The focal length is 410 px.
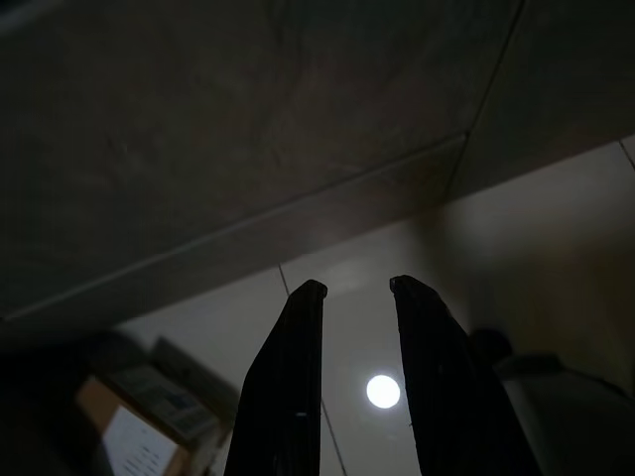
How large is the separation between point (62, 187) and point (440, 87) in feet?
0.786

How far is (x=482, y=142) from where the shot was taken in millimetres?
402

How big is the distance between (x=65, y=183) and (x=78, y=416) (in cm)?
48.6

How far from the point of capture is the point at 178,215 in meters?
0.319

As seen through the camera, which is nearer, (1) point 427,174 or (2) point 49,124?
(2) point 49,124

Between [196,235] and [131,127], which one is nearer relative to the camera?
[131,127]

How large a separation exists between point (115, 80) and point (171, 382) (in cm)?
62.0

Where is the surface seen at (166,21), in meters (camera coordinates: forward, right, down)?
(0.150, -0.058, -0.080)

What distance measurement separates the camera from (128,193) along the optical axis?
0.853ft

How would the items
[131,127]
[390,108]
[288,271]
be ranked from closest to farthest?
[131,127]
[390,108]
[288,271]

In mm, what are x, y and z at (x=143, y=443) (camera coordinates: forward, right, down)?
(542, -240, 282)

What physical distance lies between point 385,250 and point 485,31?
19.67 inches

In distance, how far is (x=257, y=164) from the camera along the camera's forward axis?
278 millimetres

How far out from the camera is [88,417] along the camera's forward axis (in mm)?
564

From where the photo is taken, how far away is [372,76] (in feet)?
0.739

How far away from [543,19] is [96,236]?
1.095ft

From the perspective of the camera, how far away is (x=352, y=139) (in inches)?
11.51

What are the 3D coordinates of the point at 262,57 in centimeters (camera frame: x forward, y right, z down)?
(18.3, -2.6, -8.1)

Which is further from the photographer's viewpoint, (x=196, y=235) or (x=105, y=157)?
(x=196, y=235)

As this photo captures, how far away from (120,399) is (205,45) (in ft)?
1.807

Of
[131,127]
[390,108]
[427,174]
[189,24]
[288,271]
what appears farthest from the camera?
[288,271]

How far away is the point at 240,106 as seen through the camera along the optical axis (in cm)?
21.1

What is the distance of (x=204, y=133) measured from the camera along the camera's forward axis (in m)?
0.223
